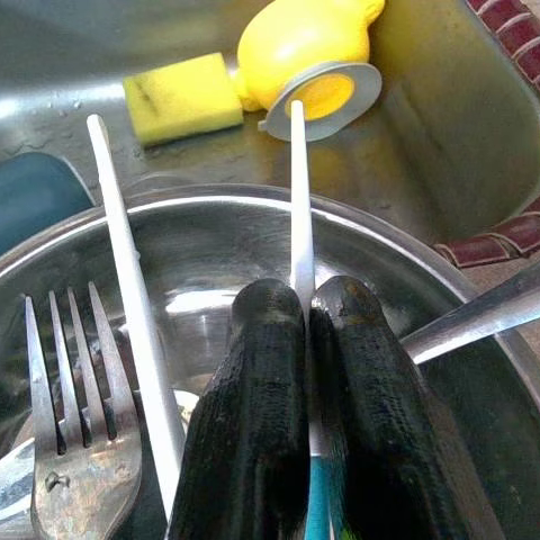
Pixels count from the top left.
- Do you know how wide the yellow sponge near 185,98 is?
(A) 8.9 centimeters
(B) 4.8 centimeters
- A
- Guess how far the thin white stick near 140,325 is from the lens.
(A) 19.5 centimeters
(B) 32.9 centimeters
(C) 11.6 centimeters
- C
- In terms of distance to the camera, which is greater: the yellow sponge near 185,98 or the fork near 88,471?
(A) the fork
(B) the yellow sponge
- B
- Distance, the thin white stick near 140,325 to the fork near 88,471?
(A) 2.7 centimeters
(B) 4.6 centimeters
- B
